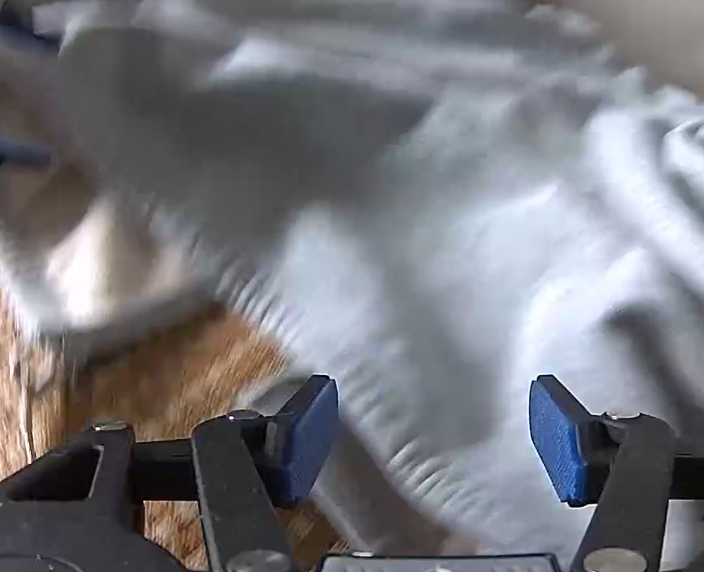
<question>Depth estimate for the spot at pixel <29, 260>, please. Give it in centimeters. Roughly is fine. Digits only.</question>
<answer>28</answer>
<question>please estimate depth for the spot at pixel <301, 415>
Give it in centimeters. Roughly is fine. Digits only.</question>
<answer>10</answer>
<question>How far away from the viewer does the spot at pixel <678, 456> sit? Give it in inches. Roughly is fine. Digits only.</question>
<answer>3</answer>
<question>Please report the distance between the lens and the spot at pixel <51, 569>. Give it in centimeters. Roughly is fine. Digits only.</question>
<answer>6</answer>
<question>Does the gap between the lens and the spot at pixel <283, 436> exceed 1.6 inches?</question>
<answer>Yes</answer>
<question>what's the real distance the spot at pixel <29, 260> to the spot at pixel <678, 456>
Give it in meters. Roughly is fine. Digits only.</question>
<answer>0.29</answer>
